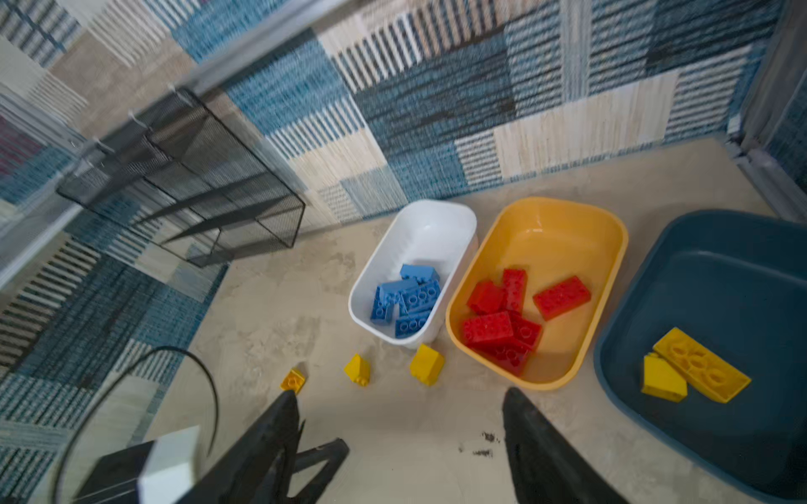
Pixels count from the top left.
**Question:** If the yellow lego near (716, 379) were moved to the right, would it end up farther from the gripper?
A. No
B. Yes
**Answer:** B.

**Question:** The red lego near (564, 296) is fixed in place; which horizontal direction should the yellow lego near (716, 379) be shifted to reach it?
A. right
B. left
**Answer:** B.

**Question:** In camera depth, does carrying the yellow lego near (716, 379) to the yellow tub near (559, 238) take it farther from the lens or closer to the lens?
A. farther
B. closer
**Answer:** A.

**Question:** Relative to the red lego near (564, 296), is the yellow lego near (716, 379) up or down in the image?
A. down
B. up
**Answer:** A.

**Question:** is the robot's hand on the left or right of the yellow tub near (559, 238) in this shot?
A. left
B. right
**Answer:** A.

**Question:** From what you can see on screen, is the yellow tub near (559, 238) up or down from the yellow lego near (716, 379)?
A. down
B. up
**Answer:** B.

